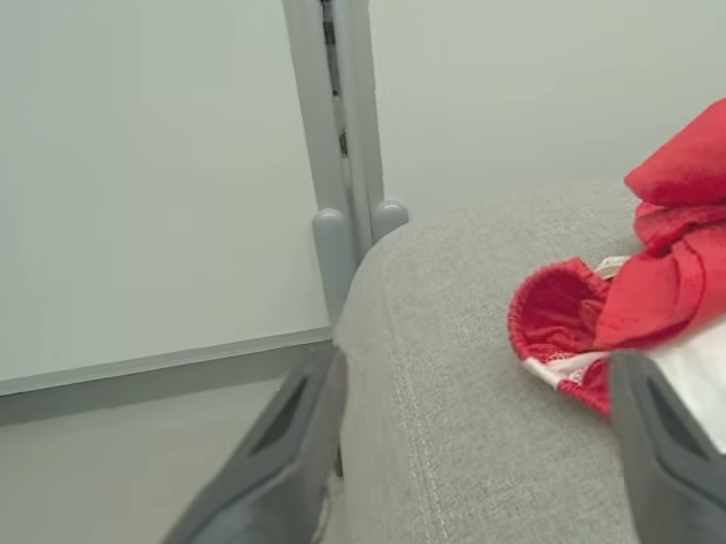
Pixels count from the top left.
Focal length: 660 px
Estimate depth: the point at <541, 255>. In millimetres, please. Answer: 384
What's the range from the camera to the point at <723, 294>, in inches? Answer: 9.2
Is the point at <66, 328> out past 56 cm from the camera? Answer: Yes
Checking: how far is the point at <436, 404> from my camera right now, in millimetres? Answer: 316
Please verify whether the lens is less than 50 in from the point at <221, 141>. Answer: Yes
